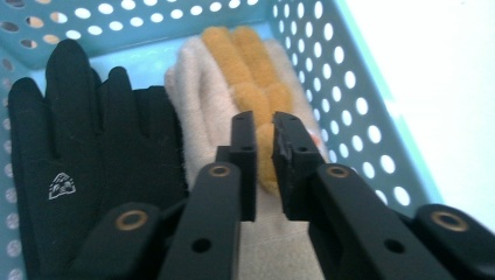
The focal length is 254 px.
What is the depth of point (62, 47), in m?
0.176
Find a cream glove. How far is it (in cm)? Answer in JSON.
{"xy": [193, 105], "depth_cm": 13.3}
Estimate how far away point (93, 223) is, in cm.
13.6
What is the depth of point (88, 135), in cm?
15.1
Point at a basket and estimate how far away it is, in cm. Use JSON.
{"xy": [350, 75], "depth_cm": 13.1}
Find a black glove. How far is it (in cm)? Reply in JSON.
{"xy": [88, 152], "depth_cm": 14.7}
